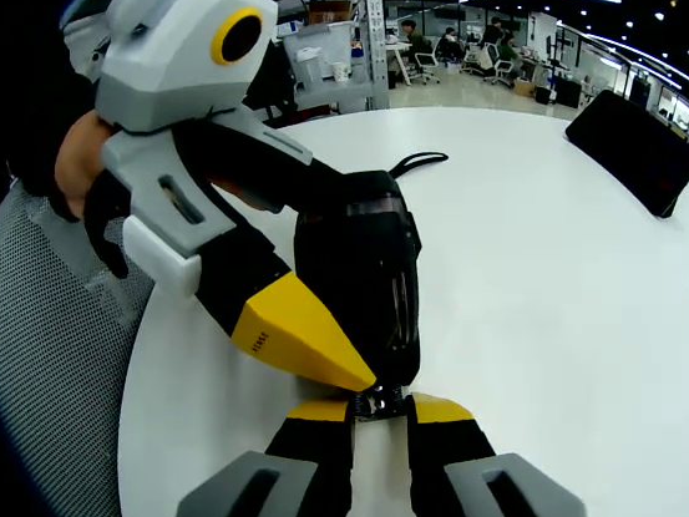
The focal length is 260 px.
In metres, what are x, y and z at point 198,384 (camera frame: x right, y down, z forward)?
(-0.098, 0.080, 0.140)

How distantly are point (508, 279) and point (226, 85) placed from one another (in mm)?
198

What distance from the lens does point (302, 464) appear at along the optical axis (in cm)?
5.4

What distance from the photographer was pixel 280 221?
0.23 meters

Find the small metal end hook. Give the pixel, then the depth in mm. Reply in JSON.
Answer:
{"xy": [381, 399], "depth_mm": 105}

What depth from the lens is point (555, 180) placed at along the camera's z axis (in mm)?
215

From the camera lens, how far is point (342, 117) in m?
0.41

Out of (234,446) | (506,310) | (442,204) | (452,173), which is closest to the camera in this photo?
(234,446)

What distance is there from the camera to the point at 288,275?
0.270 ft

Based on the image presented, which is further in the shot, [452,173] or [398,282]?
[452,173]

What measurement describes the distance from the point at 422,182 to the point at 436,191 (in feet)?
0.06

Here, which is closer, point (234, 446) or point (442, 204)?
point (234, 446)

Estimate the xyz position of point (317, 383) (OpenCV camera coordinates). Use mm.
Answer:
(-16, 67, 131)

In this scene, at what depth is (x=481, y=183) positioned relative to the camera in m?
0.22

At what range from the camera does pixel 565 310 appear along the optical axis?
0.405 feet

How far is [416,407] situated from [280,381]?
81mm

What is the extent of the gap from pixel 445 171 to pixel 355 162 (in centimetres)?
9.8

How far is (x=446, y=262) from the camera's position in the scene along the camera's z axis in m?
0.17
